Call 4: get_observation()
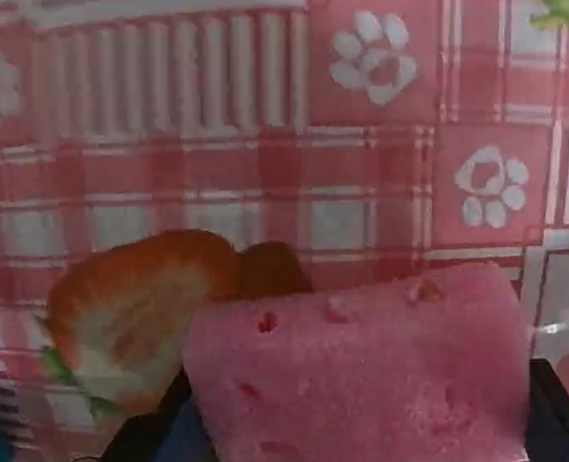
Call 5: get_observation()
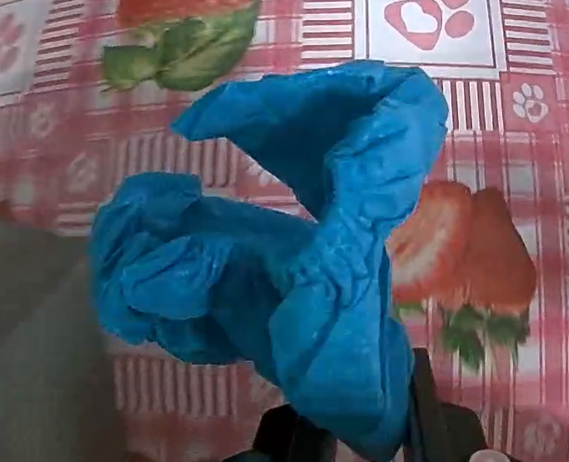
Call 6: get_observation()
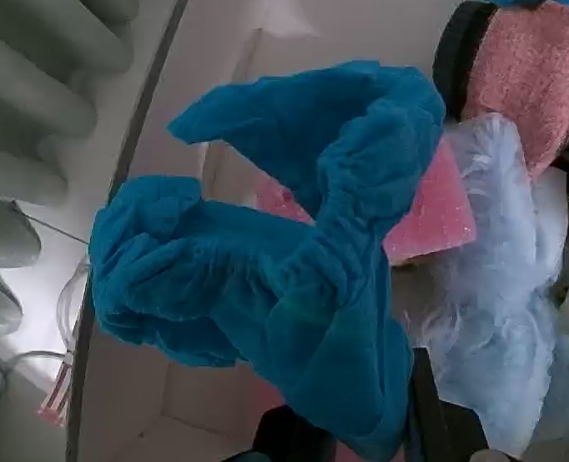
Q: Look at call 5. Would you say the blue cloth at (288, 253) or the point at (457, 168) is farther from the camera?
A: The point at (457, 168).
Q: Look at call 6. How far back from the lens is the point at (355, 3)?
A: 234 mm.
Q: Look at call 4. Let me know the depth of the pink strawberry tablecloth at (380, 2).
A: 99 mm.
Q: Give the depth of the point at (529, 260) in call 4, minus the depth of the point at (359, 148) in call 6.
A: 31 mm.
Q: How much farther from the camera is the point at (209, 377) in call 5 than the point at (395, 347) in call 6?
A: 123 mm.
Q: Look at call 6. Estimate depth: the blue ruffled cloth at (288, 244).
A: 85 mm.
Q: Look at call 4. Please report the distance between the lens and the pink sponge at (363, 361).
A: 94 mm.
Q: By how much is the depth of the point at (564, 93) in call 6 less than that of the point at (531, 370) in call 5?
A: 50 mm.
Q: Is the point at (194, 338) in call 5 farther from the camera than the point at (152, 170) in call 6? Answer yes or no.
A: No.
